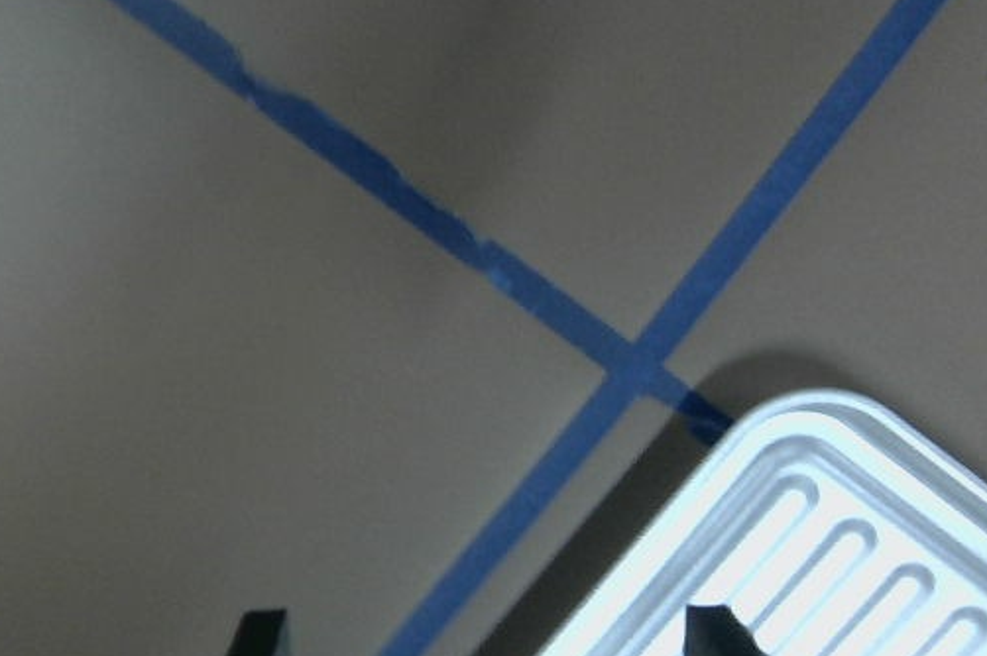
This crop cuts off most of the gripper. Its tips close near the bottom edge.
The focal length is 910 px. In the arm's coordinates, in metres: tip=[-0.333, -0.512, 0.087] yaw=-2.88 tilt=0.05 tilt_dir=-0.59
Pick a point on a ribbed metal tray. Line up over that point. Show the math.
Ribbed metal tray: pixel (877, 568)
Going straight down, the gripper lands at: (473, 509)
Gap right in the image ~ 0.107 m
Gap up in the image ~ -0.017 m
Image right, in the arm's axes = (cos(yaw), sin(yaw)) = (cos(-2.88), sin(-2.88)) = (-0.966, -0.259)
Image up, in the arm's axes = (-sin(yaw), cos(yaw)) = (0.259, -0.966)
Move = gap right * image right + gap up * image up = 0.107 * (-0.966, -0.259) + (-0.017) * (0.259, -0.966) = (-0.108, -0.011) m
Target = tip + move = (-0.333, -0.512) + (-0.108, -0.011) = (-0.441, -0.523) m
Distance to move = sqrt((-0.108)**2 + (-0.011)**2) = 0.109 m
Lined up before moving (within 0.02 m)? 0.109 >= 0.02, so no
